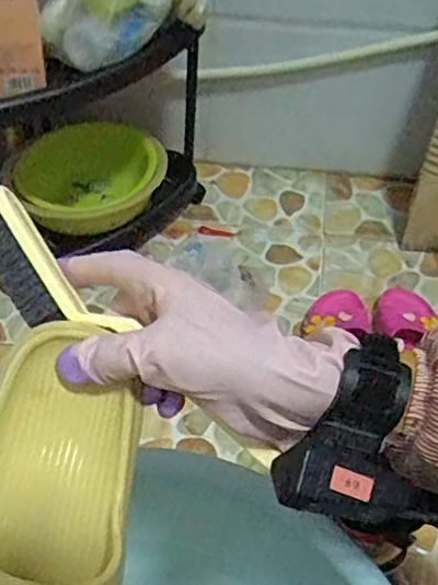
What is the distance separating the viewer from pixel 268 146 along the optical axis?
3.856ft

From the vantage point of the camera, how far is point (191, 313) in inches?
13.44

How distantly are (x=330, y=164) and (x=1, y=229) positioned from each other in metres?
0.896

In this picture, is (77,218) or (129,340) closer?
(129,340)

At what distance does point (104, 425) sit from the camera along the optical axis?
0.354m

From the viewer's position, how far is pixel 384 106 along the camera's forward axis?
107.3cm

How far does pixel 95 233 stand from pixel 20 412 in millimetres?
678

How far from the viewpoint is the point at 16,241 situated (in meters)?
0.373

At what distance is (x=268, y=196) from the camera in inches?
46.50

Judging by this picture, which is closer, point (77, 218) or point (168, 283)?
point (168, 283)

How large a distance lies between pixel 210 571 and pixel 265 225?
666 mm

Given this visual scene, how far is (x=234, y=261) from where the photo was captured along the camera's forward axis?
3.528ft

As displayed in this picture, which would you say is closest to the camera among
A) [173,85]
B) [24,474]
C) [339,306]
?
[24,474]

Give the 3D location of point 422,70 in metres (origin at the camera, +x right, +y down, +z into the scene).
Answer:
(0.292, -0.317, 1.018)

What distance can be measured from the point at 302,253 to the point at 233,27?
14.02 inches

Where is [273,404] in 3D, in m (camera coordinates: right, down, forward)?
(0.028, 0.059, 0.336)

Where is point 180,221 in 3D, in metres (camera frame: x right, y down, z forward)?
(-0.069, -0.119, 1.135)

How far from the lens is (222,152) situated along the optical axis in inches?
46.75

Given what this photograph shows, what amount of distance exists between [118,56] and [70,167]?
0.318 m

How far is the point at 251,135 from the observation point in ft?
3.792

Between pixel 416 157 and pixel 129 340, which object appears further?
pixel 416 157

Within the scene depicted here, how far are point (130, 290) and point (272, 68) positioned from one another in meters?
0.758

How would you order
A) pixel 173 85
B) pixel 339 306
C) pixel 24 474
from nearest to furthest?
pixel 24 474 → pixel 339 306 → pixel 173 85
